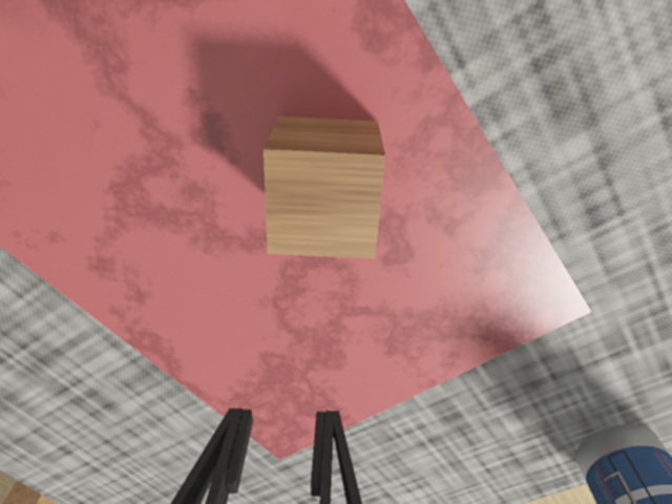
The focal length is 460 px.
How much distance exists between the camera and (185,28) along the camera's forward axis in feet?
0.554

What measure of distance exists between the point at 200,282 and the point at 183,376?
0.069 meters

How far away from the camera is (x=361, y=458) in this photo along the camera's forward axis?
0.990 ft

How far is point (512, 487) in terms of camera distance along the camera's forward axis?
316 millimetres

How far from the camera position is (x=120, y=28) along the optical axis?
0.169 meters

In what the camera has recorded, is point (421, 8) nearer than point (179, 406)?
Yes

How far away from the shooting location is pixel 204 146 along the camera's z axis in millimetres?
192

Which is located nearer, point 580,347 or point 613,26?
point 613,26

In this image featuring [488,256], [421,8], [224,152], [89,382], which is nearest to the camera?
[421,8]

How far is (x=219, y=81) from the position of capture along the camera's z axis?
178 millimetres

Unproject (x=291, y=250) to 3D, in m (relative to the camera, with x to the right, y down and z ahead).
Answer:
(-0.017, -0.001, 0.171)

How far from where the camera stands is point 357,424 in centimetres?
28.4

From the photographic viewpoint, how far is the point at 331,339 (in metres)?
0.247

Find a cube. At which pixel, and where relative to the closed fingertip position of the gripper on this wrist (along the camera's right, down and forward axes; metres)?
(323, 187), offset (0.009, -0.063, 0.043)

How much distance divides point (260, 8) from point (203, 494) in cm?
15.4

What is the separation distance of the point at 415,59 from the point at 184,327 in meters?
0.173

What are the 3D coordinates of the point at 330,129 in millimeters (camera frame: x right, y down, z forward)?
(-2, -46, 173)

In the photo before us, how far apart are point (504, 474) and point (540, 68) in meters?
0.259
